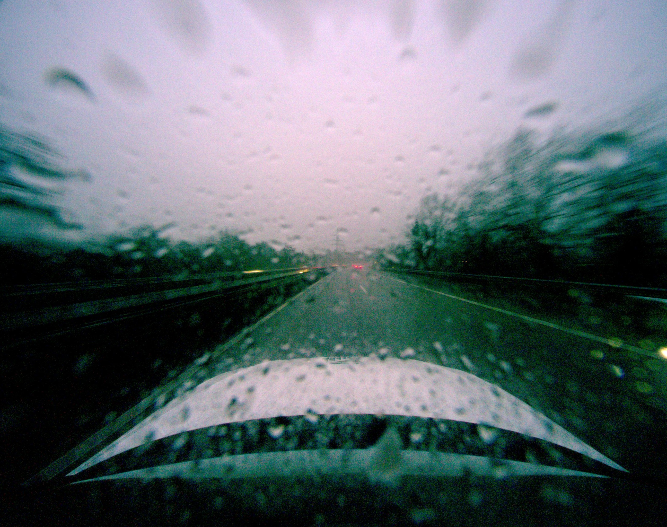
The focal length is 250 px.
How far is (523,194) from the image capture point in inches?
804

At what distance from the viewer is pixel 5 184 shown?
13645 mm

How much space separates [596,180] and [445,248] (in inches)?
867

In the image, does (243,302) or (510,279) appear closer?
(243,302)

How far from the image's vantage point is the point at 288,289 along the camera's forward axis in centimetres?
1489

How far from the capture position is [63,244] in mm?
19429

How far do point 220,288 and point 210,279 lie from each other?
1000 millimetres

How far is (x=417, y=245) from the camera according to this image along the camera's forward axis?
39.9 metres

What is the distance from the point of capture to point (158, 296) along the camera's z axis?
5159 millimetres

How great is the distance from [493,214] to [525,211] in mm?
2134

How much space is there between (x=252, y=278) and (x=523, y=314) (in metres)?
9.66

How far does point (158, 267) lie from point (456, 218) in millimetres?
31673

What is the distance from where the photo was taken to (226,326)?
6191mm

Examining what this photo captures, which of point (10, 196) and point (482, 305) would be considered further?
point (10, 196)

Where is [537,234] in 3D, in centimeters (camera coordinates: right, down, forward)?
(1533, -207, 1915)

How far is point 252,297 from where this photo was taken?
10.5 metres

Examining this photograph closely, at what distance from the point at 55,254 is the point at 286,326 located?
23.7m

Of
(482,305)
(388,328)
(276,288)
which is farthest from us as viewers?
(276,288)

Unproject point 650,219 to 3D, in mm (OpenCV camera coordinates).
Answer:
(15662, -2124, 12531)

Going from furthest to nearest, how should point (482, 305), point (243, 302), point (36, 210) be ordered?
point (36, 210) > point (243, 302) > point (482, 305)

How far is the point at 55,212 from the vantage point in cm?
1758

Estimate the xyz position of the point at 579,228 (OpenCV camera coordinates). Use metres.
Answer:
(13.61, -1.86, 14.07)

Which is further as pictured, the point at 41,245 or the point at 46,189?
the point at 41,245
